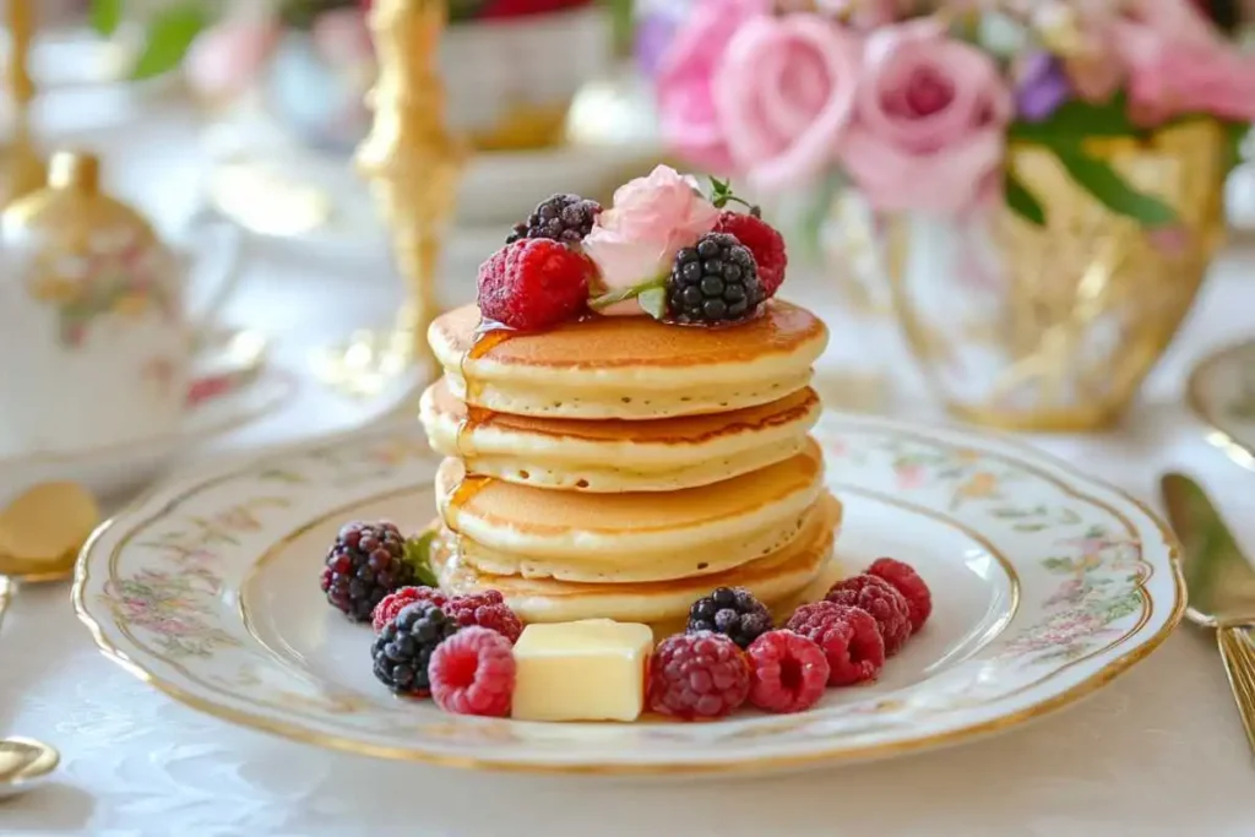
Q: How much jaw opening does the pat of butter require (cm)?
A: about 3.1 centimeters
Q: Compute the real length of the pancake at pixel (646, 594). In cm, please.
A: about 9.6 centimeters
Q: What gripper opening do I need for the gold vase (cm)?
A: about 11.7 centimeters
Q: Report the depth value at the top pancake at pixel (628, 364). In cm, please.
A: about 60.8 centimeters
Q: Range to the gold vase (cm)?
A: about 80.5 centimeters
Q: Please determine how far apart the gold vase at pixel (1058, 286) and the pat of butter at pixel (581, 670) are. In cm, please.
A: about 29.6 centimeters
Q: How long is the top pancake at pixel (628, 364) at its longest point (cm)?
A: about 9.4 centimeters
